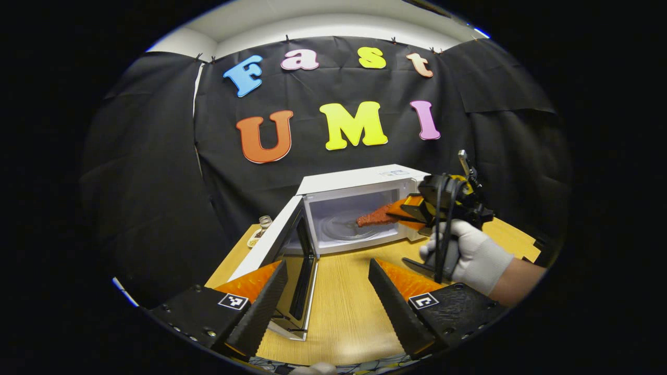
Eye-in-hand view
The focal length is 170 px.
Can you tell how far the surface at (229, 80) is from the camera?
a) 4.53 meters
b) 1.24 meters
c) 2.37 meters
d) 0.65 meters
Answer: d
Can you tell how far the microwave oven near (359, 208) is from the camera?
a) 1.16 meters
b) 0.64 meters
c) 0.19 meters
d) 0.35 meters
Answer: b
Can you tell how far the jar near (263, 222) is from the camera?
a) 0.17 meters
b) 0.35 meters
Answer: b
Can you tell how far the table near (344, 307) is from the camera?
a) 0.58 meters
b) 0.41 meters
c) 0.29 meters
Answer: c
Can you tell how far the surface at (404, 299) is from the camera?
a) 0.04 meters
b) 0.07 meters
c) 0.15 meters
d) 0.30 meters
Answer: b
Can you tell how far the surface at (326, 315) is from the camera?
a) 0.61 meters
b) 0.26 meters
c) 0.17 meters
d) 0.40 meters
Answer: b
